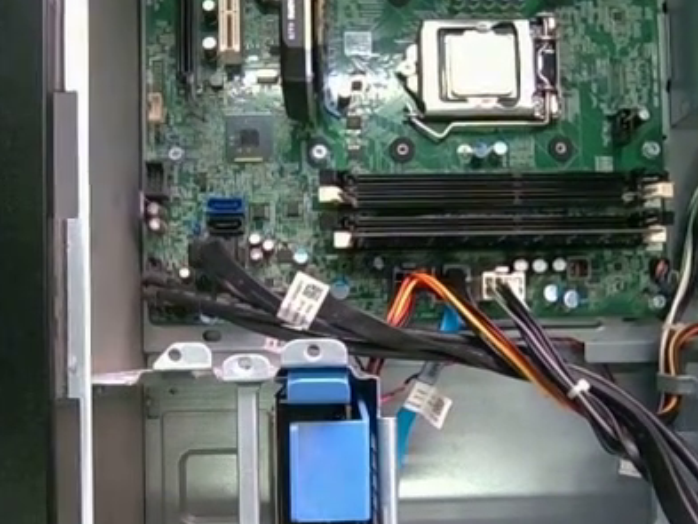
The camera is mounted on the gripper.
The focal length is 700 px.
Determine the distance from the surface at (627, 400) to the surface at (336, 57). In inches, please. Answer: Approx. 7.9in
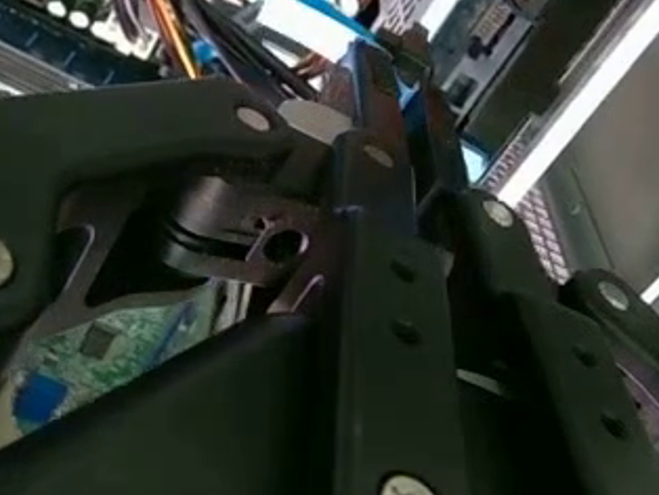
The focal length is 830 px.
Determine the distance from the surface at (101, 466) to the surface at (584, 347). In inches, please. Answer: Approx. 2.2in
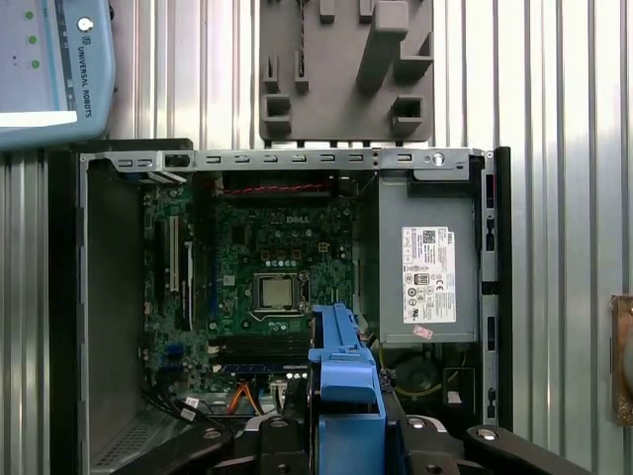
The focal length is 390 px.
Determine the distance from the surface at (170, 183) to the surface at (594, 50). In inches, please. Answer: Approx. 21.1in
